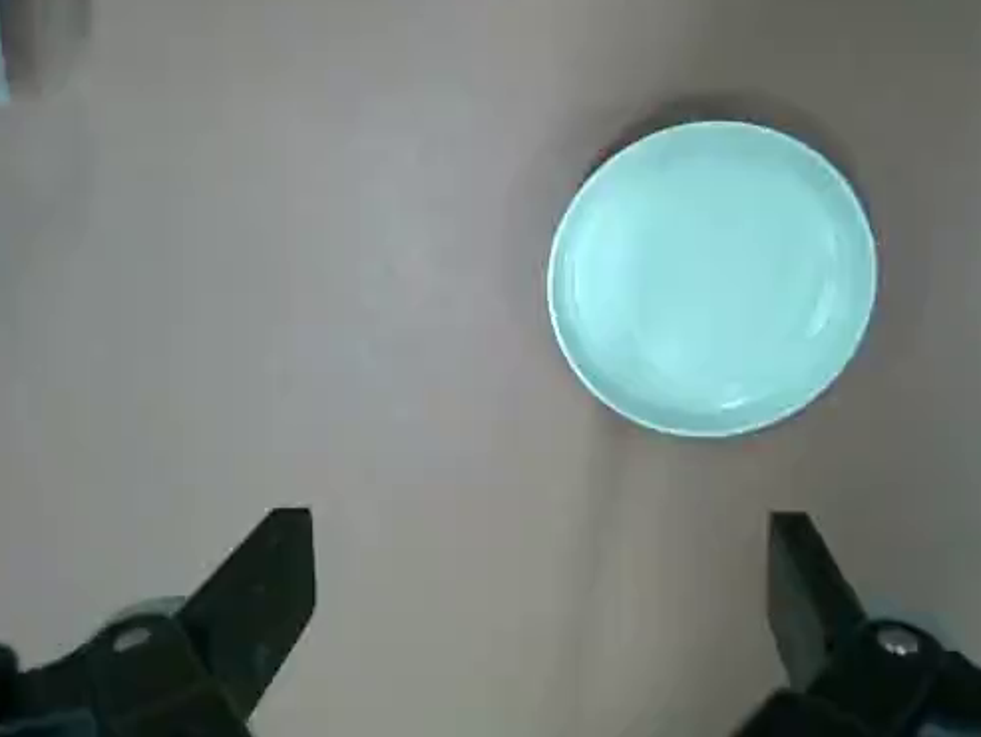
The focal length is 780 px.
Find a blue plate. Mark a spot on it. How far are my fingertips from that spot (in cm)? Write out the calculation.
Where the fingertips would meet: pixel (545, 522), depth ≈ 15.6 cm
Blue plate: pixel (713, 261), depth ≈ 48.6 cm
Forward = object depth - fingertip depth = 48.6 - 15.6 = 33.0 cm
Right of the fingertips ≈ 8.8 cm
Down from the fingertips ≈ -5.7 cm
Total distance = √(forward² + right² + down²) = √(33.0² + 8.8² + (-5.7)²) = 34.6 cm
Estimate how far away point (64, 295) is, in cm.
49.3
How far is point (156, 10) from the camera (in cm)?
45.0
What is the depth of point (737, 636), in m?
0.553
